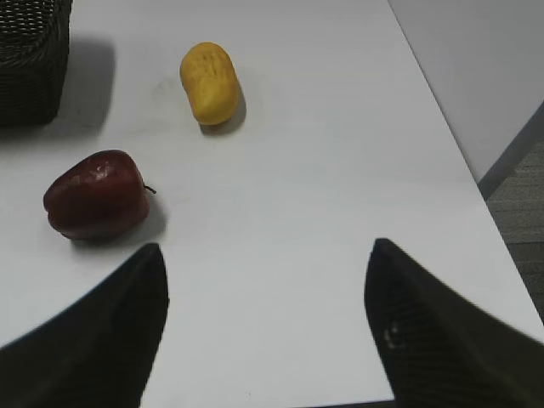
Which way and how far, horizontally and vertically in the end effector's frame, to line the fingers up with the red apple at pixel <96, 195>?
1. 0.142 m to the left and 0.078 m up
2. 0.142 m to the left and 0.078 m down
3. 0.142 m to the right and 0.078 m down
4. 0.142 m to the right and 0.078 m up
2. 0.142 m to the left and 0.078 m down
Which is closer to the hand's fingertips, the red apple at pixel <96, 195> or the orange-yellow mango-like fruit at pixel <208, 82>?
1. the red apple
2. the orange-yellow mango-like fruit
1. the red apple
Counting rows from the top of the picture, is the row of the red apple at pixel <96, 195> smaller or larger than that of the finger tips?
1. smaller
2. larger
1. smaller
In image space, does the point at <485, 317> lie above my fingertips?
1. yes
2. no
2. no
